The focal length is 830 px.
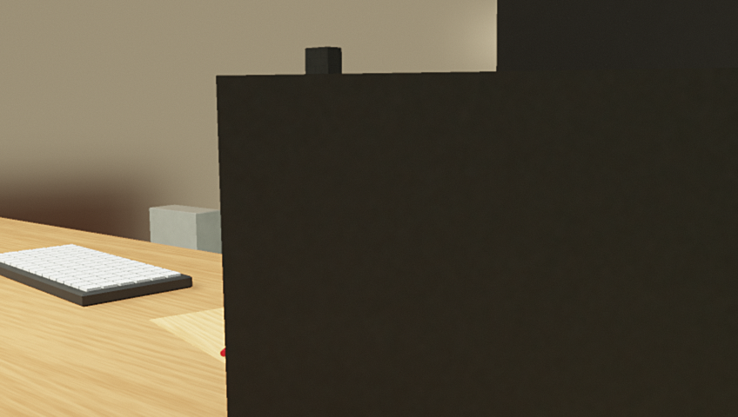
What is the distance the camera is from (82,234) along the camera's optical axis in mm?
1340

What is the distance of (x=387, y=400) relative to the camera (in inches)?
17.55

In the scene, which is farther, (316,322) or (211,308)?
(211,308)

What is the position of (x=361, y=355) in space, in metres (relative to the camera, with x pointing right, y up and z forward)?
(-0.004, -0.079, 0.444)

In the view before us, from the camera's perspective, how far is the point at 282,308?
1.463 feet

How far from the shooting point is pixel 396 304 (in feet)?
1.439

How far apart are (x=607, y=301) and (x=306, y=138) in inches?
6.89

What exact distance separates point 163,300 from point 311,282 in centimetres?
48.4

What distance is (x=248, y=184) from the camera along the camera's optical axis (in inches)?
17.30

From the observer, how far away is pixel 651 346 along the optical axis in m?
0.426

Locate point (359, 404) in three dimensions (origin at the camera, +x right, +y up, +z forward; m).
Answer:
(-0.005, -0.105, 0.448)

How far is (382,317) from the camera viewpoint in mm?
440

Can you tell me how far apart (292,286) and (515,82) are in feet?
0.514

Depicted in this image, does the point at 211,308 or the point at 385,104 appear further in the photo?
the point at 211,308

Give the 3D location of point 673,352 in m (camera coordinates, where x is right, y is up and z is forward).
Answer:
(0.155, -0.073, 0.425)

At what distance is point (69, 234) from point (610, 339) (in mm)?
1096

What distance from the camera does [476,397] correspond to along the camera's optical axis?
1.444ft

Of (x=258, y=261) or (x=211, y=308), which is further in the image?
(x=211, y=308)

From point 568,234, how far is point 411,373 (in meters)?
0.110

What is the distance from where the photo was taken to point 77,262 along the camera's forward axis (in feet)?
3.318

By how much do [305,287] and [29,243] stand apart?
3.108ft
